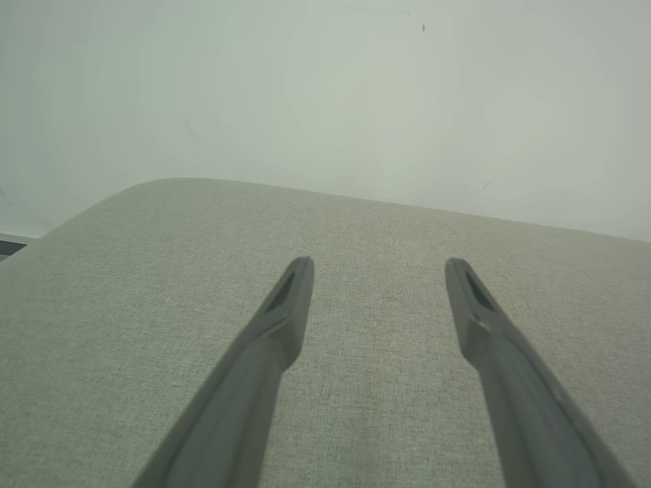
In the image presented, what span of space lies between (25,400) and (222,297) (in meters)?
0.127

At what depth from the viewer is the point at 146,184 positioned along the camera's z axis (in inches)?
20.34

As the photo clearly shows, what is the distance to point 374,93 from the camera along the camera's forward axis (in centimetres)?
57.8

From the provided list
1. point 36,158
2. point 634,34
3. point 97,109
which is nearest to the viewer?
point 634,34

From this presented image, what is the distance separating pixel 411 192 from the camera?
2.165 ft

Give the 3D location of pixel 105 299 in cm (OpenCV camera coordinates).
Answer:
(-16.9, 4.3, 27.8)

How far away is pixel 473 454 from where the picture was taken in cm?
18.4

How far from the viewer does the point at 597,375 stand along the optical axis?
0.726 feet

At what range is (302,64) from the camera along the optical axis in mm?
572

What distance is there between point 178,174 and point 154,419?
59.6 centimetres

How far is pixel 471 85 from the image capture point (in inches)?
21.50

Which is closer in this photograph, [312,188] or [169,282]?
[169,282]

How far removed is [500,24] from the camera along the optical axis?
1.625 ft

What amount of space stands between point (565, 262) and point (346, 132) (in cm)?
42.7

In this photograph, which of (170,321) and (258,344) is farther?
(170,321)

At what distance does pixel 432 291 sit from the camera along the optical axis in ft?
0.948

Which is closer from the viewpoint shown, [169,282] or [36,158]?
[169,282]

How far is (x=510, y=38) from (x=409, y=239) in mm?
420

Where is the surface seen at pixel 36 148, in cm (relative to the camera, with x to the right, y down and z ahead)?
(-58.8, -19.5, 72.3)

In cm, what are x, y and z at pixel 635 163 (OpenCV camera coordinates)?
(60.9, -15.8, 56.5)

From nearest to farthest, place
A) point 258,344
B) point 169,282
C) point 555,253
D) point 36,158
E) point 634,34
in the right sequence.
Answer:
point 258,344 < point 169,282 < point 555,253 < point 634,34 < point 36,158

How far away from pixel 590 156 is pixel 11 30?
1.092 m

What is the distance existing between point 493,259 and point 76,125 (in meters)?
0.788
